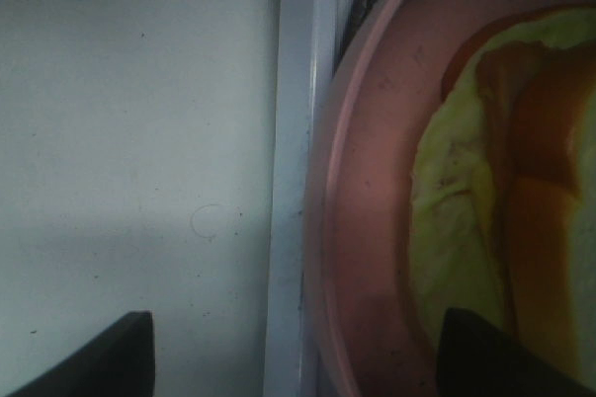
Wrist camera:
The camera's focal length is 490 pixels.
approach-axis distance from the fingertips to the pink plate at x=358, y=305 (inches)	1.5
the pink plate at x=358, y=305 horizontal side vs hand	right
